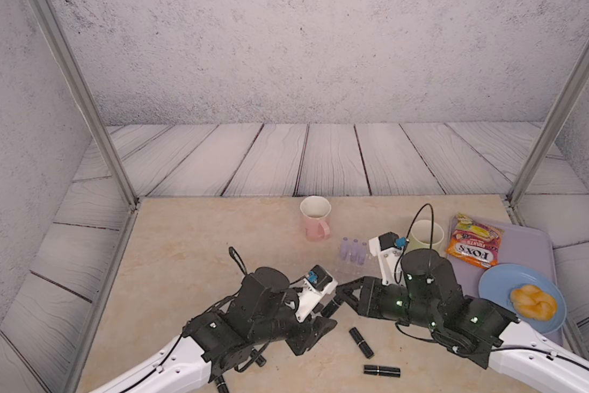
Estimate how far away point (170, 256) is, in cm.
110.4
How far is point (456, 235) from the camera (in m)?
1.106
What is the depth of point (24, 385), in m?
0.802
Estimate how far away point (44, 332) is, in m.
0.858
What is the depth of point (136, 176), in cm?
121.1
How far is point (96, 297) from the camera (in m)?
1.074
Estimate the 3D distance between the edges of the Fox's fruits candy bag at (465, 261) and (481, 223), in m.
0.124
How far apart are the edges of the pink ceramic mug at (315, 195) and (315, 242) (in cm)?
12.7
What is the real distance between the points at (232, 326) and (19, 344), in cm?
48.3
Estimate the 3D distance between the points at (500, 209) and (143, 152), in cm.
106.0
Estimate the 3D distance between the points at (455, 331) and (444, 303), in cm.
3.9
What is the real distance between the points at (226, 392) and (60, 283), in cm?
45.0
